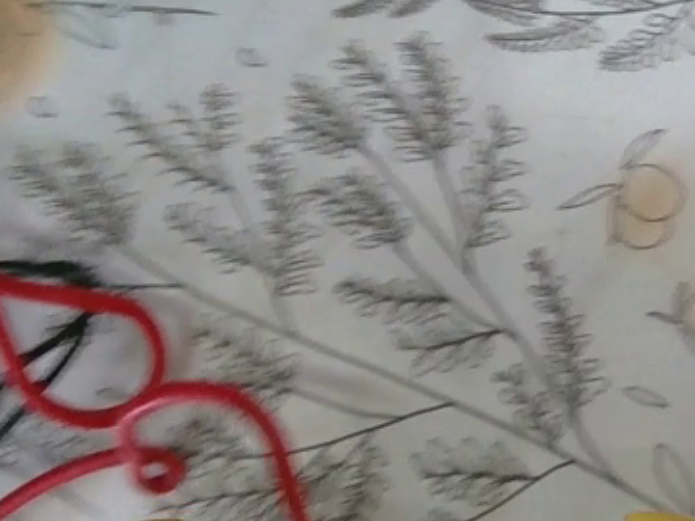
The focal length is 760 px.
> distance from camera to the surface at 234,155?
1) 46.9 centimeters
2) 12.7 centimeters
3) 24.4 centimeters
2) 12.7 centimeters
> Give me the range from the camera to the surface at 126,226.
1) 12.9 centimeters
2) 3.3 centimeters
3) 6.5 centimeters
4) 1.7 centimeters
1) 12.9 centimeters
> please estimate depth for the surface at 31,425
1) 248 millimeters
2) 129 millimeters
2) 129 millimeters
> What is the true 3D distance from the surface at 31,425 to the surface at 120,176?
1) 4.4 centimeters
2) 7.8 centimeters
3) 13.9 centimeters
1) 4.4 centimeters
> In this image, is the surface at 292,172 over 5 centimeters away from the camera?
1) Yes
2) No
1) Yes
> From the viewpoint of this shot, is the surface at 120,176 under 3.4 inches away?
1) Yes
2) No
2) No
